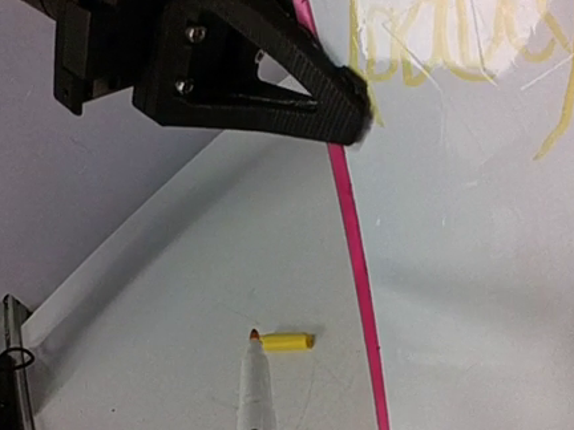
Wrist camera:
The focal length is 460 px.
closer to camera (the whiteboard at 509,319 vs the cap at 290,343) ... The whiteboard.
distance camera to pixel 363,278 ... 17 cm.
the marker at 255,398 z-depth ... 11 cm.
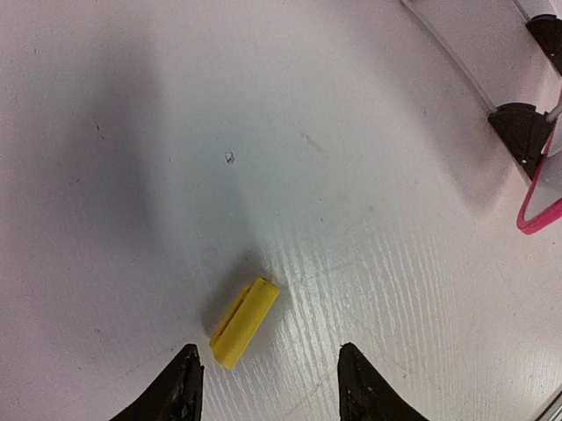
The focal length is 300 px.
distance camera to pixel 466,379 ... 15 cm.
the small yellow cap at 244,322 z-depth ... 12 cm.
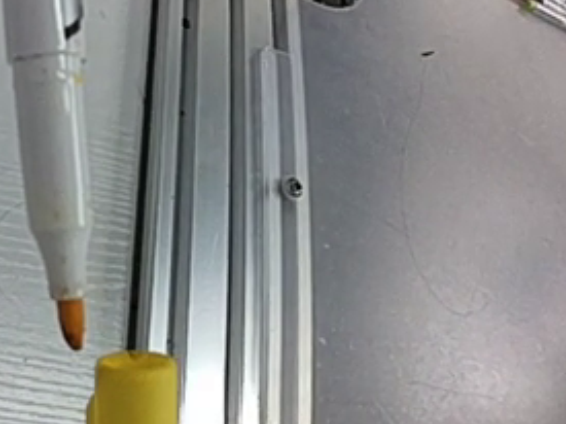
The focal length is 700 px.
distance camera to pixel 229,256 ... 33 cm.
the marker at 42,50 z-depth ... 8 cm.
